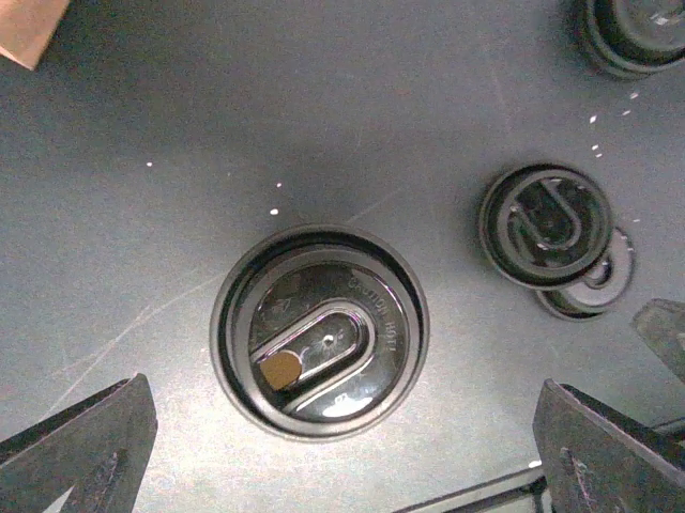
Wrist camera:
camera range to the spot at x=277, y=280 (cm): 15.3
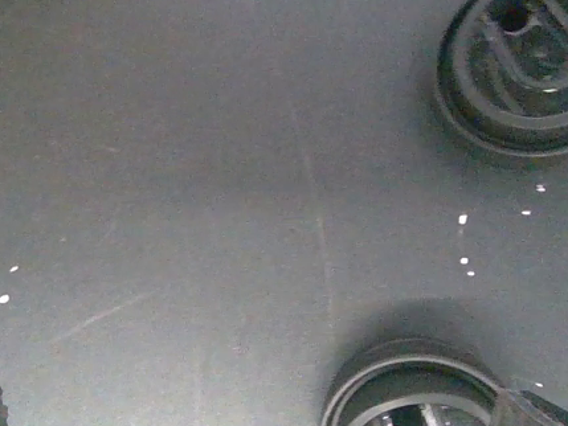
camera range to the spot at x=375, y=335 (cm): 25.9
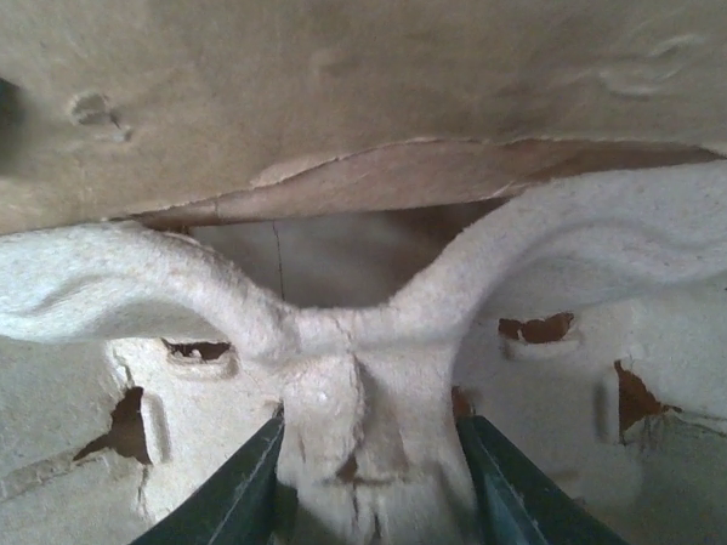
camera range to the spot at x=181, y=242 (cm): 7.5
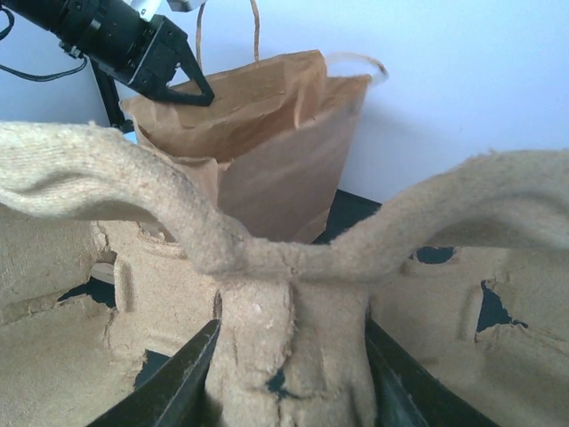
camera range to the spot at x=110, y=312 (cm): 13.2
